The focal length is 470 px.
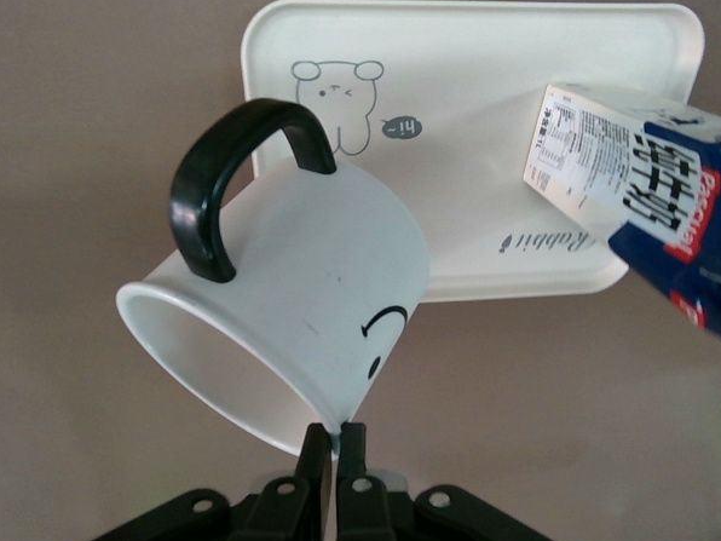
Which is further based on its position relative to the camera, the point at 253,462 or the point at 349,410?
the point at 253,462

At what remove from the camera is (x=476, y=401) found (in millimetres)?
469

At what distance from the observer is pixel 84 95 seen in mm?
299

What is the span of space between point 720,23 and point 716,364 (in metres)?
0.338

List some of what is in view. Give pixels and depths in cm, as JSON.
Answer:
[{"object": "cup", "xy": [303, 305], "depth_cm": 14.0}]

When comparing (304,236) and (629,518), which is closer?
(304,236)

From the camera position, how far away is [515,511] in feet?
1.879

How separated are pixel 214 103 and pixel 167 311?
18.7 cm

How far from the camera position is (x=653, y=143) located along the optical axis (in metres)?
0.230

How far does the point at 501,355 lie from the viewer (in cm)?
44.2

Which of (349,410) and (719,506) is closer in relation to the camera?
(349,410)

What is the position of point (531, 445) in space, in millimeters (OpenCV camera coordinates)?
(189, 194, 513)

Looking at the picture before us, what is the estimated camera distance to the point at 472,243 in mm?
378

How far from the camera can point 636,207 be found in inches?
9.82

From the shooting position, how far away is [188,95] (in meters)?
0.304

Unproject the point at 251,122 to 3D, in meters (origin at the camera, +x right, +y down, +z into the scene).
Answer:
(-0.029, -0.039, 0.123)

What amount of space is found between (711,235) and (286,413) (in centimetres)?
20.5

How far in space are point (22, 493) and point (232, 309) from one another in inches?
19.83
